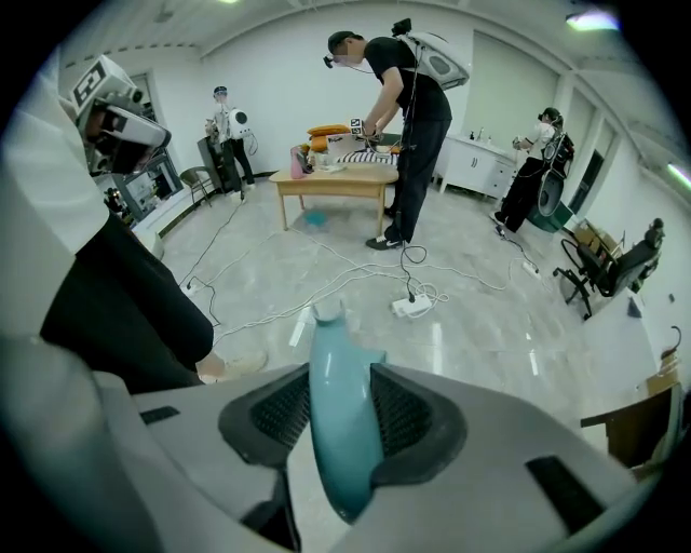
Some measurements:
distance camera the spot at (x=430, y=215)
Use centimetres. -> Maybe 150.1cm.
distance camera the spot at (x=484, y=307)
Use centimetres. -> Maybe 84.7cm.
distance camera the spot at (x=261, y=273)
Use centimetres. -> Maybe 106.6cm.
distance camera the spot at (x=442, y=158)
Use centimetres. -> Maybe 174.0cm.
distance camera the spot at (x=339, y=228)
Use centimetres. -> Maybe 136.0cm.
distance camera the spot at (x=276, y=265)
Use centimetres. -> Maybe 111.2cm.
